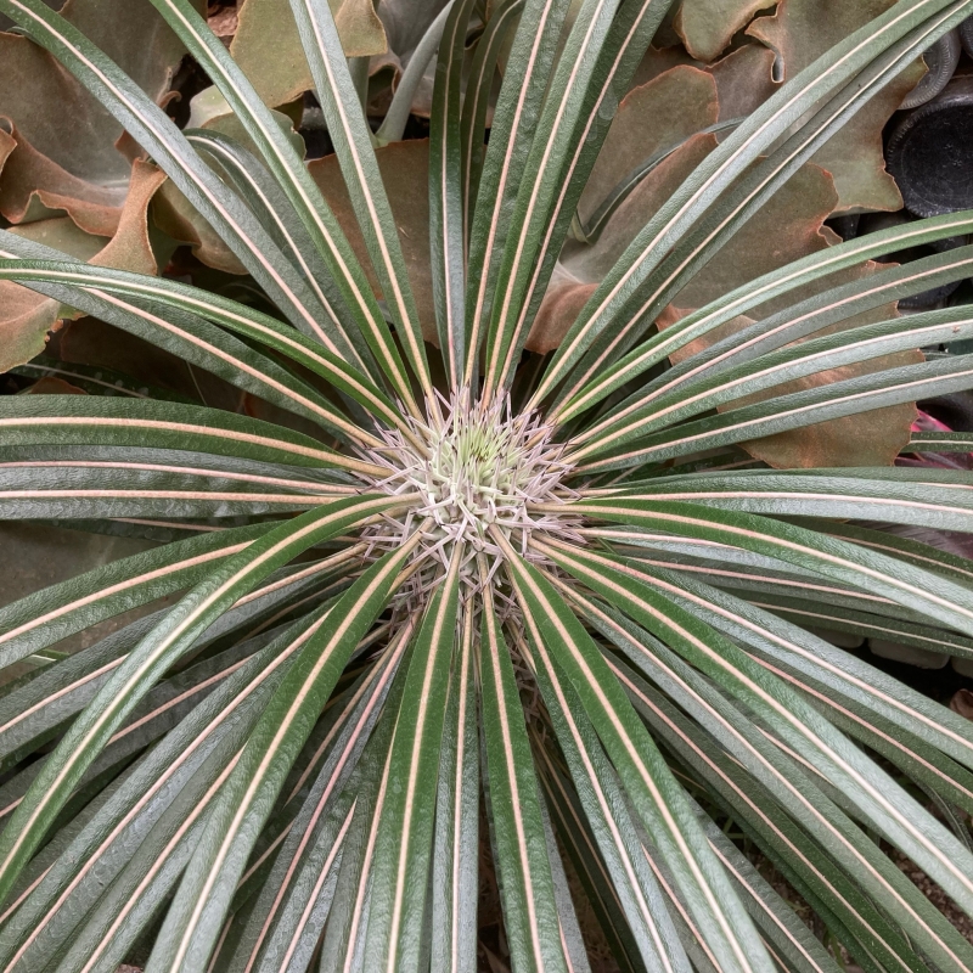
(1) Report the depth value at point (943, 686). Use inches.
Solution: 29.8 inches.
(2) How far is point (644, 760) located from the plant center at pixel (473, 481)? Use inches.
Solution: 6.0 inches.
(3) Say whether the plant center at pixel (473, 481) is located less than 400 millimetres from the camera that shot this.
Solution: No.
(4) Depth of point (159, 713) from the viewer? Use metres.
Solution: 0.544 metres.
